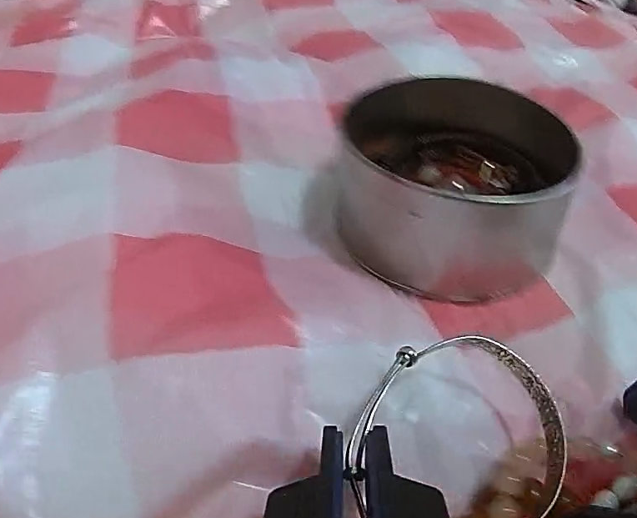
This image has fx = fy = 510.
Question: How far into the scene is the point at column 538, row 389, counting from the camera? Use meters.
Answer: 0.157 meters

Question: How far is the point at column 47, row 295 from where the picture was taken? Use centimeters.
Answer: 14.5 centimeters

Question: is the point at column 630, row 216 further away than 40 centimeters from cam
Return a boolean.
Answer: False

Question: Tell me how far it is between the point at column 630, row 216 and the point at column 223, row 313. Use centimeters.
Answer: 18.6 centimeters

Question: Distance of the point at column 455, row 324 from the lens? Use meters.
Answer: 0.183 meters

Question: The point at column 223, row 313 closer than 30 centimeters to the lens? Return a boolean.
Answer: True

